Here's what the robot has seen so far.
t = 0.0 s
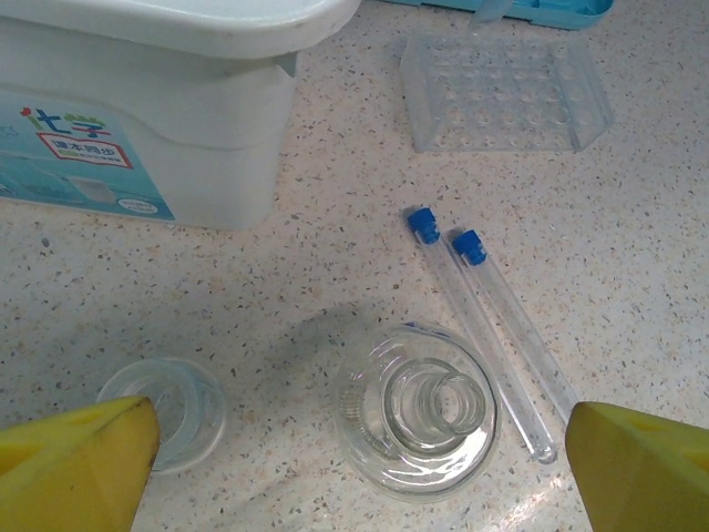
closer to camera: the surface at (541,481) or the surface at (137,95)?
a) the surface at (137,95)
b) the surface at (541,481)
a
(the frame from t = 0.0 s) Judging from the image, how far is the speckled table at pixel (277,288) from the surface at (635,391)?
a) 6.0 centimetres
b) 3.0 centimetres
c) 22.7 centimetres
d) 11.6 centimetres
c
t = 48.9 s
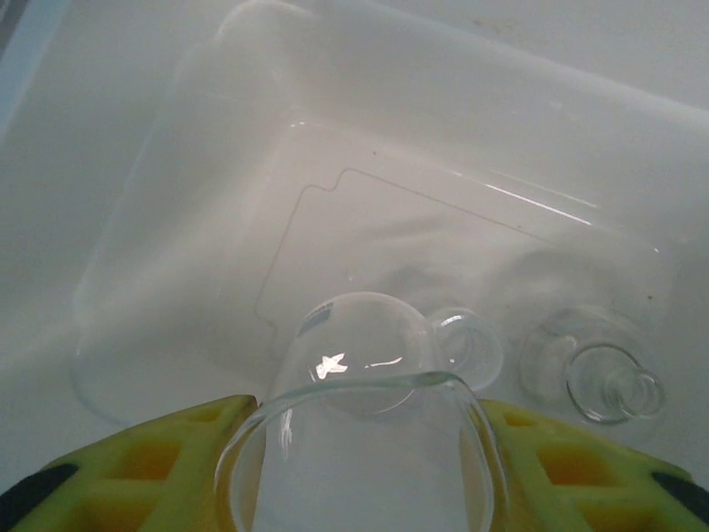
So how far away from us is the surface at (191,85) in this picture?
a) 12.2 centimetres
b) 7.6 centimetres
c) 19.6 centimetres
c
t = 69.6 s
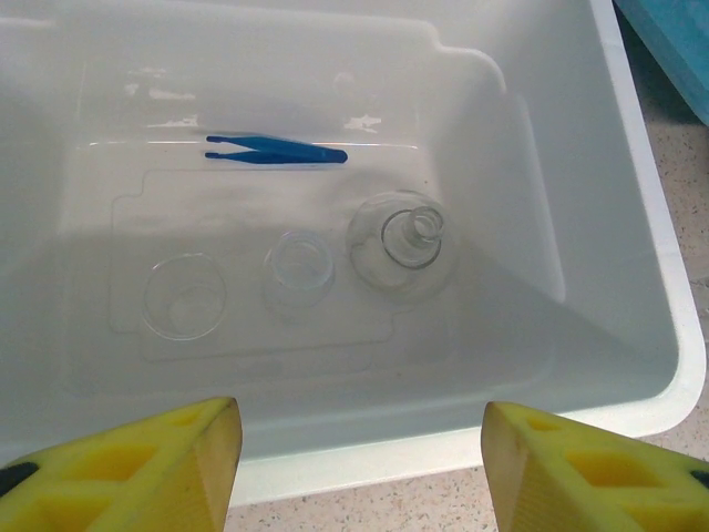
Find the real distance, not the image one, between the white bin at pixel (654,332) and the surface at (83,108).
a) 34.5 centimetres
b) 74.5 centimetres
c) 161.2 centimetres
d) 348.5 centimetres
a
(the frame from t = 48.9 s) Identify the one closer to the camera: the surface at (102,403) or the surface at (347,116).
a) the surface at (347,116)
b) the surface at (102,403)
b
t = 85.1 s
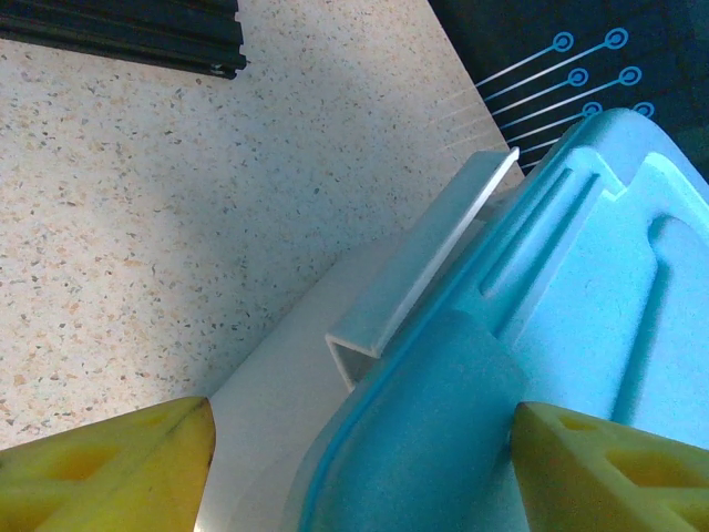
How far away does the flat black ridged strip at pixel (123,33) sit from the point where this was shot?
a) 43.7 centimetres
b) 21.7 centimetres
b
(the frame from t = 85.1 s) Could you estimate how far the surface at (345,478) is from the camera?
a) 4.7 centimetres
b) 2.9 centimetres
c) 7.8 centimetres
c
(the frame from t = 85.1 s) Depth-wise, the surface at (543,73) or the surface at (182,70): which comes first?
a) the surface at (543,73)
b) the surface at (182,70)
b
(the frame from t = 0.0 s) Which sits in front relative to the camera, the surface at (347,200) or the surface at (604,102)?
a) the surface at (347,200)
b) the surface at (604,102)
a
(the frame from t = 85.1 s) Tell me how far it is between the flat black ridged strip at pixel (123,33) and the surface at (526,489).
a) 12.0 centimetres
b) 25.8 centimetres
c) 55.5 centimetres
b
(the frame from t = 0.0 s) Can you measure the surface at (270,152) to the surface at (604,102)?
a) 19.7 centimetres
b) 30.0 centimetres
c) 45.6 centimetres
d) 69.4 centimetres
b
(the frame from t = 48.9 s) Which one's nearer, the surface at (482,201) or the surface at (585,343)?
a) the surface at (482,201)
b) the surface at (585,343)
b
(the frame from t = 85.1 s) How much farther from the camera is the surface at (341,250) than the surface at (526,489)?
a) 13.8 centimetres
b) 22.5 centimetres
b
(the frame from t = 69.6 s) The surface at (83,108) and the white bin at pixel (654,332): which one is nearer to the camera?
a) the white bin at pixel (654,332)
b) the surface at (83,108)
a
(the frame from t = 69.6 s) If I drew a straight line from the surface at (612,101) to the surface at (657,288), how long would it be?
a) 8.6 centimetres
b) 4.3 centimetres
a
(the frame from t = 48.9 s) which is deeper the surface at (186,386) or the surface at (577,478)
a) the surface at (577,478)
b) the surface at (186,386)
b
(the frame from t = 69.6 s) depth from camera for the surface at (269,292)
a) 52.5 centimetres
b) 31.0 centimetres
b
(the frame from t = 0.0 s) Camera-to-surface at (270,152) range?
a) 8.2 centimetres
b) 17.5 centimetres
b
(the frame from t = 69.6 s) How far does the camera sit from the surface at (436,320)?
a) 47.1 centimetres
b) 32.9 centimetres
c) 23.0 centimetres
b
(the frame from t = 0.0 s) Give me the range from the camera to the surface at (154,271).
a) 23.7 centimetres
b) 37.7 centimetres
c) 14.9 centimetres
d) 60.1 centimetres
a
